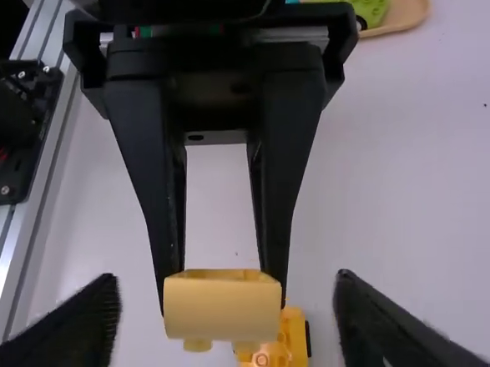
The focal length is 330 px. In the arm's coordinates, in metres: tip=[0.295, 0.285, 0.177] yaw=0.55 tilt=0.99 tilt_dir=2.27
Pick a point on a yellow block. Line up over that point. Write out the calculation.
Yellow block: at (223, 312)
Where the gripper would land: (226, 290)
Offset right in the image ~ 0.000 m
Offset up in the image ~ -0.007 m
Image right, in the arm's axes = (cos(yaw), sin(yaw)) = (cos(0.55), sin(0.55)) = (0.853, 0.523)
Image up, in the arm's axes = (-sin(yaw), cos(yaw)) = (-0.523, 0.853)
Move = offset right * image right + offset up * image up = 0.000 * (0.853, 0.523) + (-0.007) * (-0.523, 0.853) = (0.004, -0.006) m
Target = tip + move = (0.295, 0.285) + (0.004, -0.006) = (0.299, 0.279) m
Length of the move = sqrt(0.004**2 + (-0.006)**2) = 0.007 m
Already lined up (within 0.02 m)? 0.007 < 0.02, so yes
